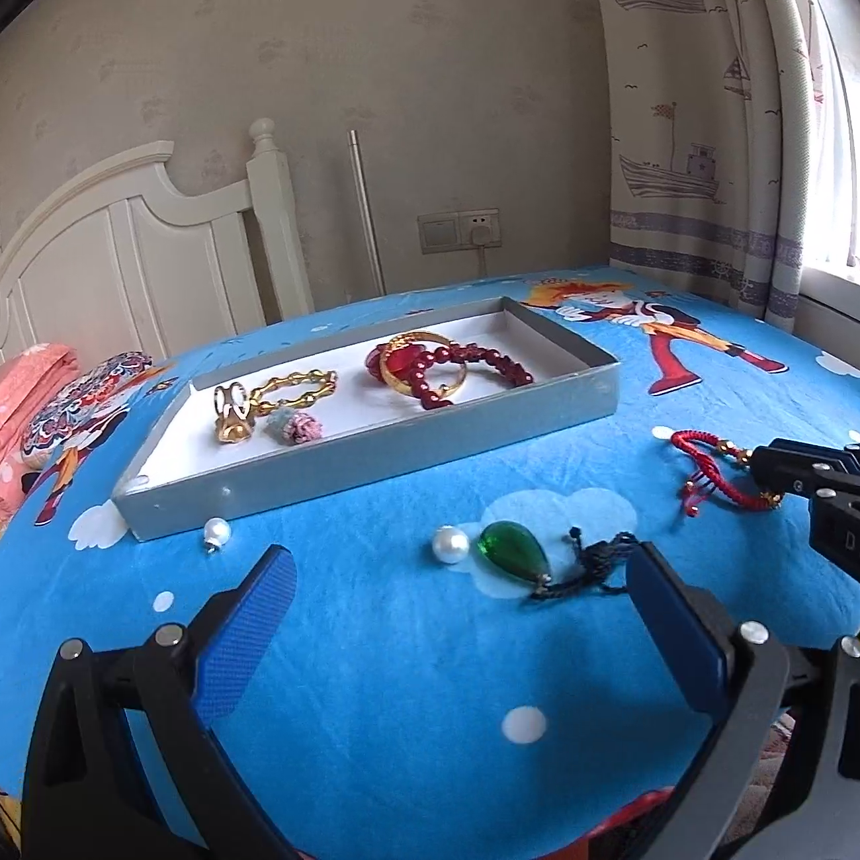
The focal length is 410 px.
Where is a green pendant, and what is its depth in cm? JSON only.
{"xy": [509, 544], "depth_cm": 14.8}
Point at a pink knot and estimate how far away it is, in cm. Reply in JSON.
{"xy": [303, 428], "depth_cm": 22.5}
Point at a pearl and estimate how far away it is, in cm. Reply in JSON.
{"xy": [450, 544], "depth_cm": 14.8}
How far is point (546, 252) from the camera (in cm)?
83.3
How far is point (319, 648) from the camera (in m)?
0.123
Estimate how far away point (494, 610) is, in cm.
13.2
